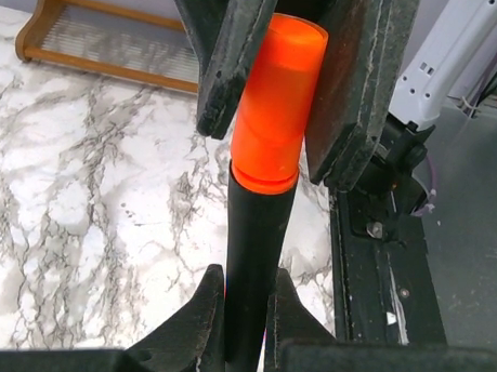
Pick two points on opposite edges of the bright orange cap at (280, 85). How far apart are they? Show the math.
Actual size ≈ 3.6 cm
Edge pixels: (257, 191), (295, 17)
Size in pixels = √((295 - 257)² + (191 - 17)²) = 178 px
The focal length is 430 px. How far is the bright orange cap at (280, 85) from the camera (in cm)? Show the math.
Distance = focal length · actual size / size in pixels = 430 · 3.6 / 178 = 8.7 cm
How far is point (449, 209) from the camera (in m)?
0.67
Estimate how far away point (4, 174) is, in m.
0.52
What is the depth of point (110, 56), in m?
0.70
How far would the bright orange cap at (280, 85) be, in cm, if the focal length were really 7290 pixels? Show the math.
Distance = focal length · actual size / size in pixels = 7290 · 3.6 / 178 = 147.4 cm
